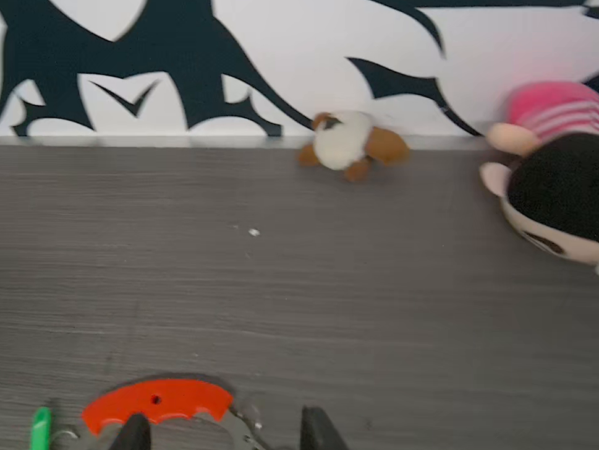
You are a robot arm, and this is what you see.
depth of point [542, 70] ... 45.1 cm.
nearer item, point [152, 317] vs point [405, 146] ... Point [152, 317].
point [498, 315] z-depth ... 38.1 cm.
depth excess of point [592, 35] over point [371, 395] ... 8.1 cm.
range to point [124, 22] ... 39.2 cm.
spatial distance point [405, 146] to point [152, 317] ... 29.0 cm.
